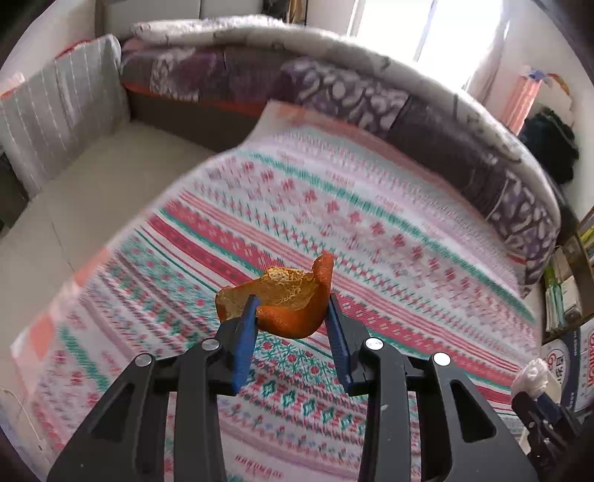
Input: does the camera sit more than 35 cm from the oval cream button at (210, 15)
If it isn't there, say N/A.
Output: N/A
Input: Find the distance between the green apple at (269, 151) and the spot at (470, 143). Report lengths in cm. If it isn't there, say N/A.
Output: N/A
